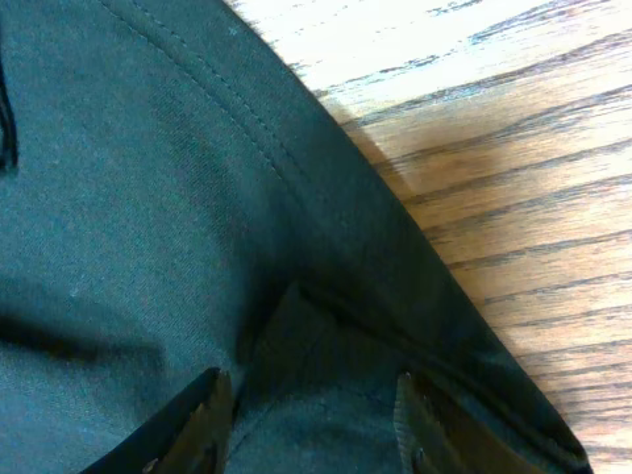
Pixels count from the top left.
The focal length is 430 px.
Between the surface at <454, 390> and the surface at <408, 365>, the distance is 0.013 meters.
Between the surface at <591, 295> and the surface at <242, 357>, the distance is 0.089 meters.
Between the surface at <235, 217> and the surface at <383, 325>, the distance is 0.046 meters.
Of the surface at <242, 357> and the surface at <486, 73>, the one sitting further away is the surface at <242, 357>.
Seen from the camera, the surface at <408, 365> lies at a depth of 0.106 meters.
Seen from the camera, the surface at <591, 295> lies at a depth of 0.101 meters.
